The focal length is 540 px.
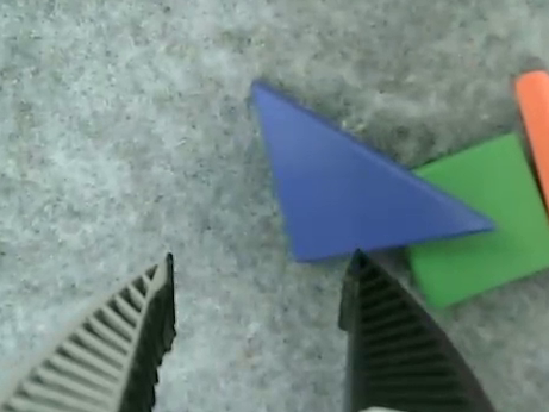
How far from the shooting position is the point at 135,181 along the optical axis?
14.6 centimetres

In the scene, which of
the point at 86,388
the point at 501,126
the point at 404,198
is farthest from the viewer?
the point at 501,126

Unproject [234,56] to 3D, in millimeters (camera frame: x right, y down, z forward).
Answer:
(-11, -41, 145)

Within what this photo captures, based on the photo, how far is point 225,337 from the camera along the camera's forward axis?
15.0 centimetres

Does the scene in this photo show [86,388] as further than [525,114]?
No

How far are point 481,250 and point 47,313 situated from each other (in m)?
0.118

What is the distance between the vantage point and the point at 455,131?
15.0cm

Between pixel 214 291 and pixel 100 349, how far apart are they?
5.9cm

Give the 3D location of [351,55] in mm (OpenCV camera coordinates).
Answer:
(21, -41, 147)

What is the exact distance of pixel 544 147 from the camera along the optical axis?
0.459 ft

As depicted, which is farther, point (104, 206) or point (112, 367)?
point (104, 206)

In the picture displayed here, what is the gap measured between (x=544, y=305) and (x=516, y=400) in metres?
0.028

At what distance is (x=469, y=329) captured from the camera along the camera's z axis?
0.503ft

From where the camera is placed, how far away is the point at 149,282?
11.2 centimetres

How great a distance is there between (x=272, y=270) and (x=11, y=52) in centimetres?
9.3

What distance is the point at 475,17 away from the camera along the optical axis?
148 mm

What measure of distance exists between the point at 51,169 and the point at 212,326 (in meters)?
0.063

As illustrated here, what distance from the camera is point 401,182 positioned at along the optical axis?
13.0 cm

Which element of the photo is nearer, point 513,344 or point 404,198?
point 404,198

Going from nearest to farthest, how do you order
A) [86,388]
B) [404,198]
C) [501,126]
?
[86,388]
[404,198]
[501,126]

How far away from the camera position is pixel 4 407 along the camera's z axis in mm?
79

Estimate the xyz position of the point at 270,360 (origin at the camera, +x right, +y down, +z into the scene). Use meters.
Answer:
(-0.001, 0.043, 0.151)

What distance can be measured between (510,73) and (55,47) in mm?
123
